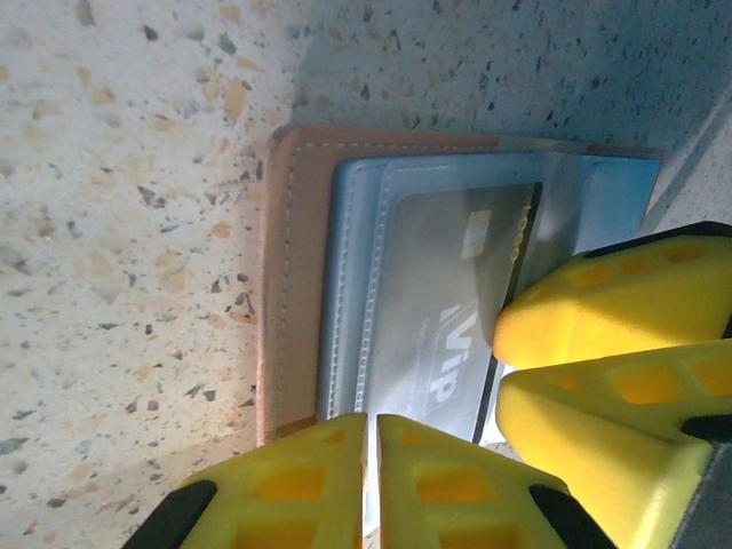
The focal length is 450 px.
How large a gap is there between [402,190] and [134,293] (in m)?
0.05

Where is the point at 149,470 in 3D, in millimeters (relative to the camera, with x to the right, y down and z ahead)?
(-39, 35, 79)

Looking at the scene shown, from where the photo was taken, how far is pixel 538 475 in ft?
0.21

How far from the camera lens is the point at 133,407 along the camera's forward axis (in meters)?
0.07

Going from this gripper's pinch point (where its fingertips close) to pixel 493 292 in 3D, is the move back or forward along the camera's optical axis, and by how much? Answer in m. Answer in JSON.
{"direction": "forward", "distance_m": 0.025}

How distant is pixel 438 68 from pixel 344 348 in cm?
5.9

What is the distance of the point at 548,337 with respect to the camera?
0.12 meters

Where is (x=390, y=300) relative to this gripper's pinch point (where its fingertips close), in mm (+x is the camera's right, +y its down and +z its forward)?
(4, -29, 1)

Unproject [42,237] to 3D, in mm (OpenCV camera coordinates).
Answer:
(-41, -5, 56)

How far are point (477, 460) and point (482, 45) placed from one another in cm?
8.1

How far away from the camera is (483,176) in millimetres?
99

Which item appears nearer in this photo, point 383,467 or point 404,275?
point 383,467

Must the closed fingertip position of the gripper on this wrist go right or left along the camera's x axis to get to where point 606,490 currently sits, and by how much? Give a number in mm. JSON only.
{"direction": "right", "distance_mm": 43}

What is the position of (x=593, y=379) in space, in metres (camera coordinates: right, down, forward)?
(0.045, 0.021, 0.088)

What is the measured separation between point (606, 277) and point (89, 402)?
0.12m

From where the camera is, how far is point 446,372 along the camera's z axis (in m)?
0.12

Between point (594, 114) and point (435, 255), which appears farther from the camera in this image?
point (594, 114)

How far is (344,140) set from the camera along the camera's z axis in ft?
0.25

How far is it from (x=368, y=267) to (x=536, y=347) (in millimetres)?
61

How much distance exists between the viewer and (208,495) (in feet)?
0.20

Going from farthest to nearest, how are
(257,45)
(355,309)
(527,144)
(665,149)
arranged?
1. (665,149)
2. (527,144)
3. (355,309)
4. (257,45)

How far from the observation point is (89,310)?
6.3cm

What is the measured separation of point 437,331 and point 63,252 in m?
0.08

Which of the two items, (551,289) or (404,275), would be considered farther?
(551,289)

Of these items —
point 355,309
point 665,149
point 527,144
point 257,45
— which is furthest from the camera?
point 665,149

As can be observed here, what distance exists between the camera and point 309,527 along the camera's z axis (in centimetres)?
5.7

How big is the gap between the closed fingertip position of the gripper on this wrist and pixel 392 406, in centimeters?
1.6
